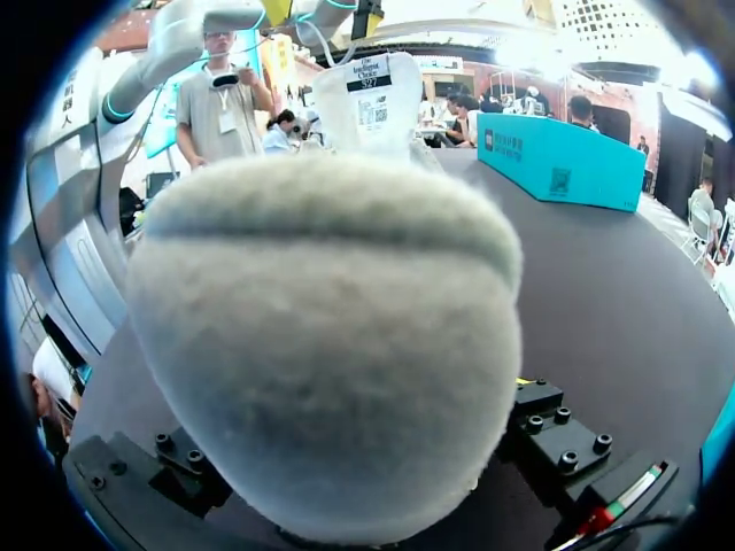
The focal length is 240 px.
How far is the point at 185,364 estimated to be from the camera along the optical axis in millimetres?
33

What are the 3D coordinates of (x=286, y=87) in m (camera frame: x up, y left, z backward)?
(3.489, 1.750, -3.015)

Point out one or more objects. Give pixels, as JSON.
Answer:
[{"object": "tongue", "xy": [369, 98]}]

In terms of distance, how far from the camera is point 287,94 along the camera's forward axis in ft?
10.136

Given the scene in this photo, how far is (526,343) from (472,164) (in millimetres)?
537

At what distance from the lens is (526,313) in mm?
153

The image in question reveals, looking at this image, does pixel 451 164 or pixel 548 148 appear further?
pixel 451 164

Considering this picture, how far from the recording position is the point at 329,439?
0.035 metres

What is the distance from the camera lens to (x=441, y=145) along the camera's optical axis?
2204 millimetres

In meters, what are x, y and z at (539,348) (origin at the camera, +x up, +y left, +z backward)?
(-0.043, -0.100, -0.129)

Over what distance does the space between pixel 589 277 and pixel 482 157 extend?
499 mm

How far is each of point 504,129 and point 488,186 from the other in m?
0.156

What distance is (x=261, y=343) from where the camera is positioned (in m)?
0.035

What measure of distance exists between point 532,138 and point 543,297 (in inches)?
12.01

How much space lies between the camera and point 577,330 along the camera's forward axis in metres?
0.132

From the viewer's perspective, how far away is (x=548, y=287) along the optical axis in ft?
0.561

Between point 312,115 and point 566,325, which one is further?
point 312,115

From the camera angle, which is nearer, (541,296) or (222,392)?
(222,392)
